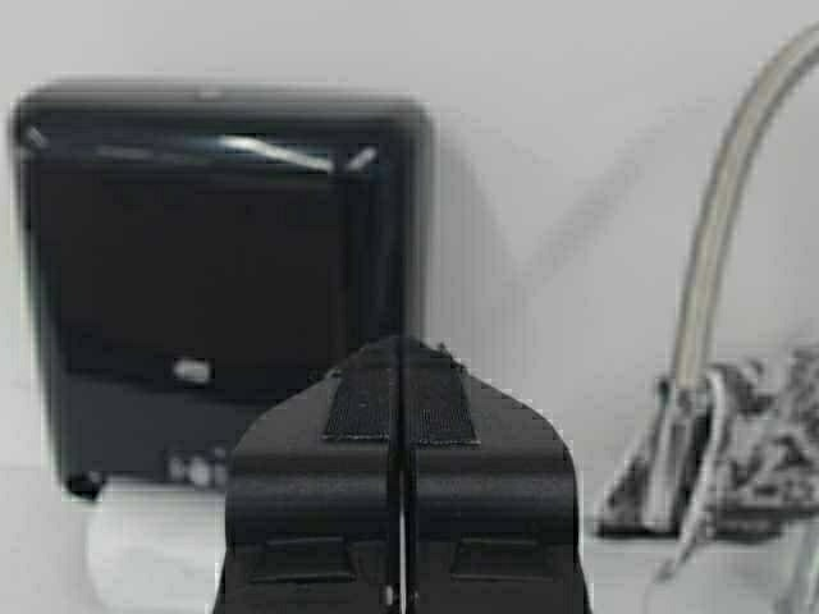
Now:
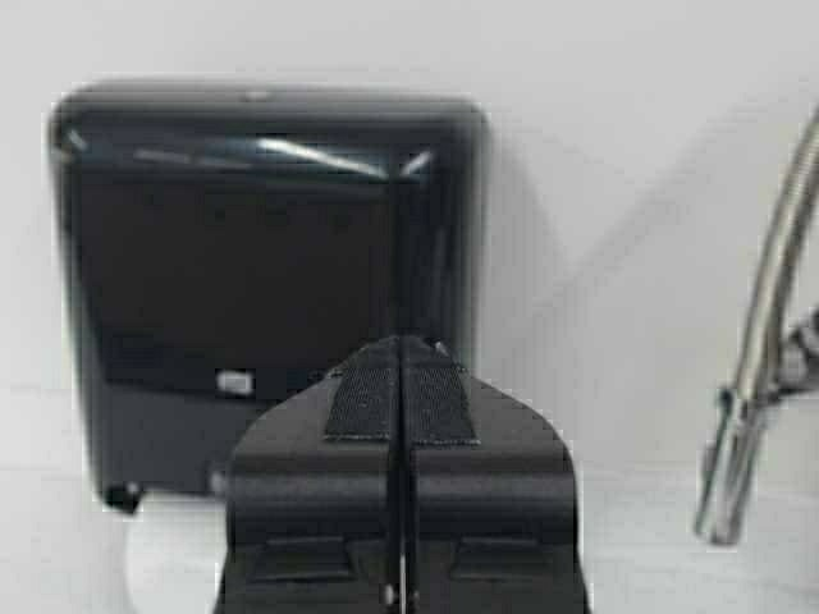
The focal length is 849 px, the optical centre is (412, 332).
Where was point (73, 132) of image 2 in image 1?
[33, 131]
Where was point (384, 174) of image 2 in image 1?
[333, 173]
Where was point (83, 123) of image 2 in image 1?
[43, 123]
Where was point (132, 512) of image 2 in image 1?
[91, 501]
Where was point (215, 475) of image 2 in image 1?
[175, 464]
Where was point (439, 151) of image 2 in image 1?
[387, 151]
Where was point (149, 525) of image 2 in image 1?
[108, 515]
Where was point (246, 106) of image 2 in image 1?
[199, 106]
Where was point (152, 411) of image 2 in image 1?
[112, 402]
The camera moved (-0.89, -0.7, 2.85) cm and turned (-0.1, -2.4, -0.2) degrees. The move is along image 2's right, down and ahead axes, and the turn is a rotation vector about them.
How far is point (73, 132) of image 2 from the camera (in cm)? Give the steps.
In image 1: (33, 131)
Lens distortion: small
Without the rotation = (33, 131) rotated by (0.1, 2.4, 0.2) degrees = (75, 132)
Shift in x = 75 − 73 = 2 px, too small to triangulate
Depth ≈ 58.0 cm
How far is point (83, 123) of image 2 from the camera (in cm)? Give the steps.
In image 1: (43, 123)
Lens distortion: small
Without the rotation = (43, 123) rotated by (0.1, 2.4, 0.2) degrees = (85, 124)
Shift in x = 85 − 83 = 2 px, too small to triangulate
Depth ≈ 57.9 cm
